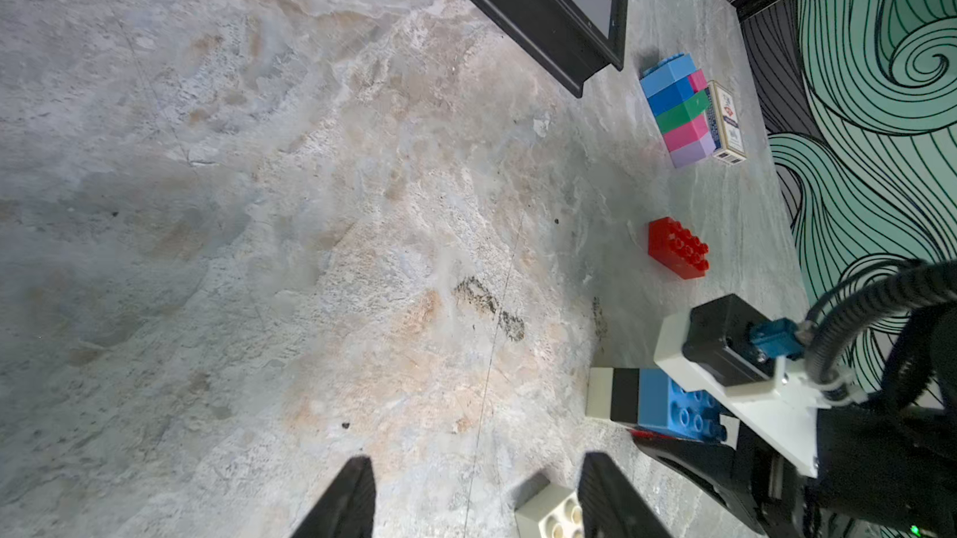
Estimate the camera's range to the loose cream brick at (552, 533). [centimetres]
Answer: around 19.9 cm
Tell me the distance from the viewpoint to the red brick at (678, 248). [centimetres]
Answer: around 34.5 cm
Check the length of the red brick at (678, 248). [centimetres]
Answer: around 7.0 cm
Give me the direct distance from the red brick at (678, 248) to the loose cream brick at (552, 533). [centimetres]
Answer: around 24.5 cm
